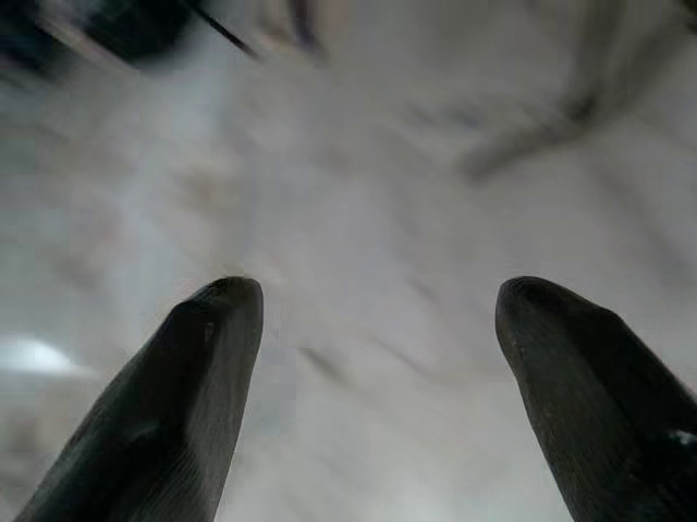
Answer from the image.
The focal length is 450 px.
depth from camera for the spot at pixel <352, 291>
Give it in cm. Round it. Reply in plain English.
The camera is separated from the spot at pixel <352, 291> by 88 cm.

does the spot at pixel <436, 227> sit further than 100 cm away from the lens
No

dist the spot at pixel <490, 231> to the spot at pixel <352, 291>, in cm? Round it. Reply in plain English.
As the crow flies, the spot at pixel <490, 231> to the spot at pixel <352, 291> is 29 cm.

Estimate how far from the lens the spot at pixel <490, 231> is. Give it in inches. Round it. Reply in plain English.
In camera coordinates, the spot at pixel <490, 231> has a depth of 31 in.

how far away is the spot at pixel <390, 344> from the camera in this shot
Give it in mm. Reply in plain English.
Looking through the camera, the spot at pixel <390, 344> is about 807 mm away.

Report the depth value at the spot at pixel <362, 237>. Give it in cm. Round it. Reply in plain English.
Along the camera's viewing axis, the spot at pixel <362, 237> is 91 cm out.

